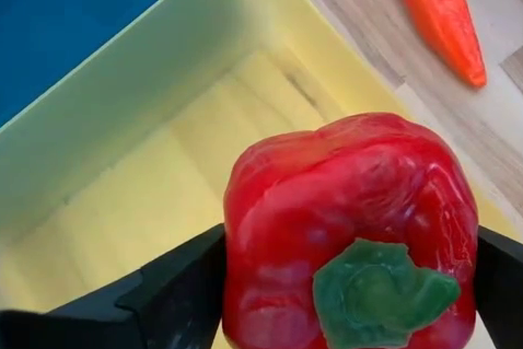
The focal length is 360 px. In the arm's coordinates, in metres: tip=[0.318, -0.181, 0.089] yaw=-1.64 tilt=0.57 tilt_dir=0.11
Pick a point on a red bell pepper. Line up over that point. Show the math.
Red bell pepper: at (350, 240)
Where the gripper would land: (345, 239)
Gap right in the picture: about 0.002 m
Gap up in the picture: about -0.002 m
Picture right, in the arm's axes = (cos(yaw), sin(yaw)) = (cos(-1.64), sin(-1.64)) = (-0.069, -0.998)
Picture up, in the arm's axes = (-sin(yaw), cos(yaw)) = (0.998, -0.069)
Move = gap right * picture right + gap up * picture up = 0.002 * (-0.069, -0.998) + (-0.002) * (0.998, -0.069) = (-0.002, -0.002) m
Target = tip + move = (0.318, -0.181) + (-0.002, -0.002) = (0.316, -0.183) m
Distance to move = sqrt((-0.002)^2 + (-0.002)^2) = 0.003 m
Already lined up (within 0.02 m)? 0.003 < 0.02, so yes
